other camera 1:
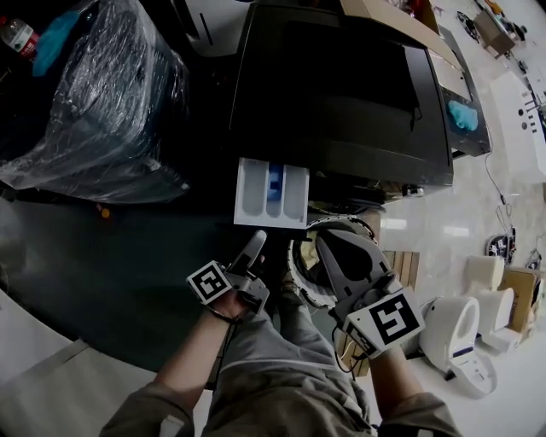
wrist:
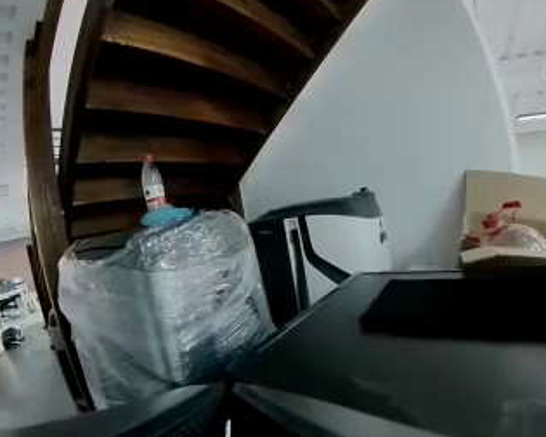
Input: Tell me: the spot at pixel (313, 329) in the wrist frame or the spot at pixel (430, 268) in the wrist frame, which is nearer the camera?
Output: The spot at pixel (313, 329) in the wrist frame.
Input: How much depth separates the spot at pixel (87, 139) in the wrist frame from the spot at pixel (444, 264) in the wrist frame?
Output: 280 mm.
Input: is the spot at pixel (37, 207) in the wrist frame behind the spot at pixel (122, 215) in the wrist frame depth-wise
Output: No.
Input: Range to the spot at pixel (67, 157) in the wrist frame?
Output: 952 mm.
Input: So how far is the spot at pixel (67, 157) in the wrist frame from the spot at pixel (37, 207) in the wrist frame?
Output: 353 mm.
